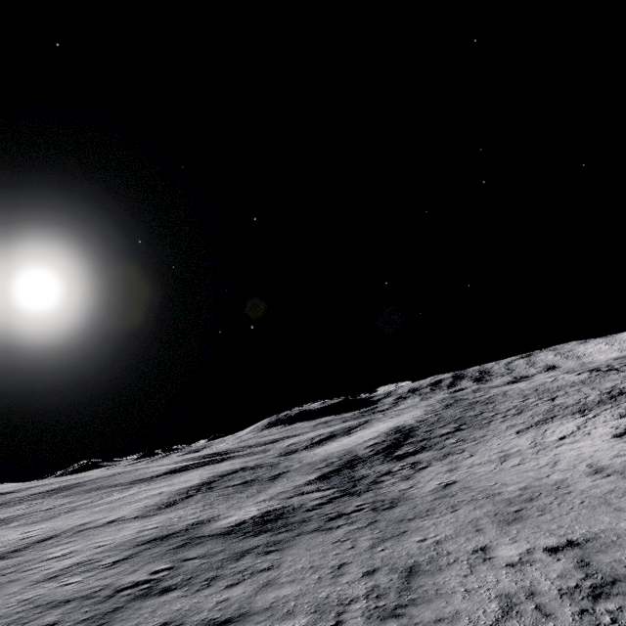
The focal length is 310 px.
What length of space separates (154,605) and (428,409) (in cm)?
4418

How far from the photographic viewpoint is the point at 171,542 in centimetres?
1447

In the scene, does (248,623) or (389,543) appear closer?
(248,623)

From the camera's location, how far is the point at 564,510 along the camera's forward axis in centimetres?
1025

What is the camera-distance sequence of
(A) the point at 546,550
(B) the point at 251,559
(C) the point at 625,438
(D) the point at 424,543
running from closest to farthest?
1. (A) the point at 546,550
2. (D) the point at 424,543
3. (B) the point at 251,559
4. (C) the point at 625,438

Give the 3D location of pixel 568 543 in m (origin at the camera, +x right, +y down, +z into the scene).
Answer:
(6.77, 6.10, 8.29)

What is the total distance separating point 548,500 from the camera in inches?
444

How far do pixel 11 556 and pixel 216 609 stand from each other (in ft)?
59.9

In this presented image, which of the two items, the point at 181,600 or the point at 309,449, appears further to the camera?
the point at 309,449

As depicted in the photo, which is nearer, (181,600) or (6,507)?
(181,600)

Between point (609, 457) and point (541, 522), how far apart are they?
783 cm

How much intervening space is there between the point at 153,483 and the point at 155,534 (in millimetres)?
26192

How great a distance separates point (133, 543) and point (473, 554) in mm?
15471

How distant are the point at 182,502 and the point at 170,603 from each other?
16785 mm

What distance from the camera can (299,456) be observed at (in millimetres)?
37438

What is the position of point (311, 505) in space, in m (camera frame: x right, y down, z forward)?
(-0.08, 10.43, 16.98)

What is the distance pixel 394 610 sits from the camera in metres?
6.96

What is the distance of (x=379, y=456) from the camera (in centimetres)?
2608

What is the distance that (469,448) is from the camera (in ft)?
72.6

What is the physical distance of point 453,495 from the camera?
14047 millimetres

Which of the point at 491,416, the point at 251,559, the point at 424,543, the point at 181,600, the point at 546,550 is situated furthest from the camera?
the point at 491,416

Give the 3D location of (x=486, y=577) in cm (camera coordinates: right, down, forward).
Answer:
(419, 639, 756)

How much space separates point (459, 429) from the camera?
28.2 metres
